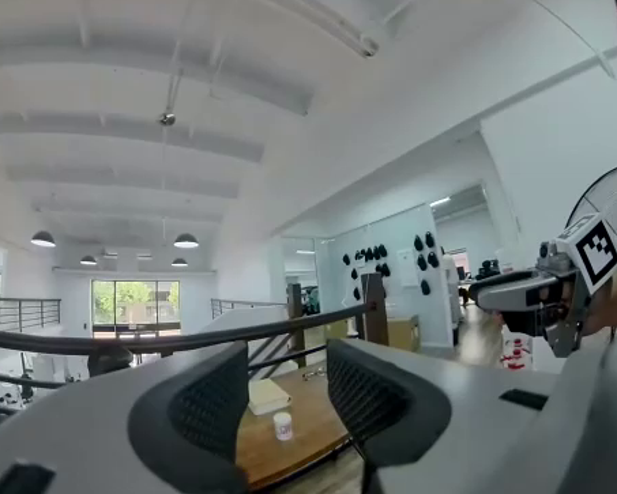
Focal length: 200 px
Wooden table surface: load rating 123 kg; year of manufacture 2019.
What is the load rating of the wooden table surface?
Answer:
The load rating of the wooden table surface is 123 kg.
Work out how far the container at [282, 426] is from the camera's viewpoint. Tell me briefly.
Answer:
0.53 m or so.
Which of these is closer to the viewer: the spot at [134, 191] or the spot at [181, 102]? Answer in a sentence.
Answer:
The spot at [181, 102] is closest.
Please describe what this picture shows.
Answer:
The picture shows a bright indoor space with a white beamed ceiling, viewed past the dark textured fingers of a gripper, with a wooden surface holding a few items below and another gripper device at the right.
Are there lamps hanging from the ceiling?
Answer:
Yes, several dome-shaped lamps hang from the ceiling.
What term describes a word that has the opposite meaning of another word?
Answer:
An antonym
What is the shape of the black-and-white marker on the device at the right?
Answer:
Square
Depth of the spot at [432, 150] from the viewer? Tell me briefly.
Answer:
Somewhere near 1.51 m.
